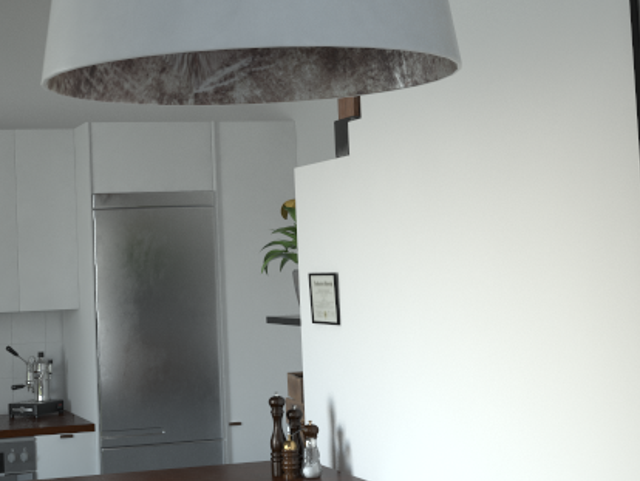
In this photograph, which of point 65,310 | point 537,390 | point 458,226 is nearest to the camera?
point 537,390

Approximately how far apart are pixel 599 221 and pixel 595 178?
102mm

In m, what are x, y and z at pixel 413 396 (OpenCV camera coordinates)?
(0.28, 0.48, 4.26)

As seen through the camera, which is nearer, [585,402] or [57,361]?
[585,402]

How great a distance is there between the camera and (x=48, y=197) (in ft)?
22.2

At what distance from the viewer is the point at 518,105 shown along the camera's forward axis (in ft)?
11.8

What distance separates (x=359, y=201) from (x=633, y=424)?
1610 millimetres

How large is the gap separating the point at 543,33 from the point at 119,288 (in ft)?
11.5

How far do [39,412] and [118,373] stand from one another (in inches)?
23.2

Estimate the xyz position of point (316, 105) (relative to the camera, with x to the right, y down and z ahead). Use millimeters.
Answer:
(-20, -655, 6671)

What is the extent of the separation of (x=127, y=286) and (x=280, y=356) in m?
0.87

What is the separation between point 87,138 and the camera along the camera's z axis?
6.53 m

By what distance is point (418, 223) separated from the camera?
165 inches

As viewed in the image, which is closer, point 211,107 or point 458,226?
point 458,226

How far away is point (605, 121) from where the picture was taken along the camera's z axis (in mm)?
3234

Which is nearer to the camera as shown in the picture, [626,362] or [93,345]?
[626,362]

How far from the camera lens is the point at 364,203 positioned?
4.56 m

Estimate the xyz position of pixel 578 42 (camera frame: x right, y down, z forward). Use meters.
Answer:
(0.62, -0.47, 3.32)

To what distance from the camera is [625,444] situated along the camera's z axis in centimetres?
322

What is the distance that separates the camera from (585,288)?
11.0 feet

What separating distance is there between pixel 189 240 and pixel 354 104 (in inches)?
85.9

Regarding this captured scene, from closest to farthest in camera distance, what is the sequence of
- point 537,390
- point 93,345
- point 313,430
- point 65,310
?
point 537,390 → point 313,430 → point 93,345 → point 65,310

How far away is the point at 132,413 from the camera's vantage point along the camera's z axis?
656 cm
